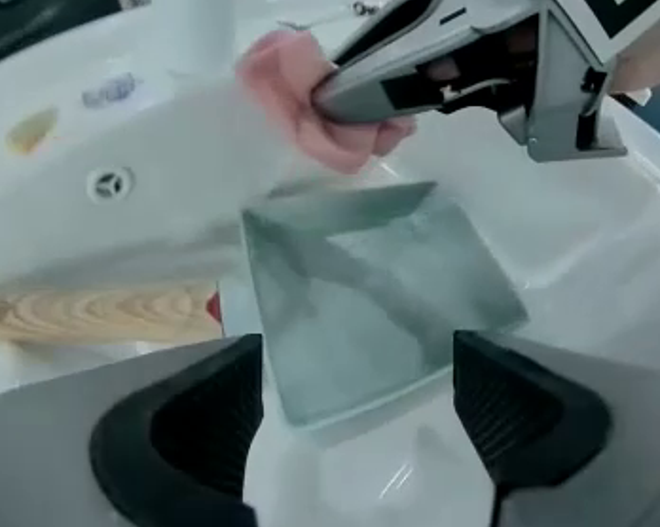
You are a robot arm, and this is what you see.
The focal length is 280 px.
shallower of the point at (x=243, y=156) and the point at (x=473, y=207): point at (x=243, y=156)
shallower of the point at (x=471, y=120) and the point at (x=203, y=112): point at (x=203, y=112)
shallower of the point at (x=230, y=218) and the point at (x=205, y=190): point at (x=205, y=190)
sensor-to-pan at (x=366, y=290) distance (cm): 24
the point at (x=330, y=0) distance from lens (cm): 22
the pan at (x=366, y=290) / the point at (x=243, y=156) distance (cm): 15
line length the point at (x=471, y=120) to the point at (x=473, y=207) (cm): 9
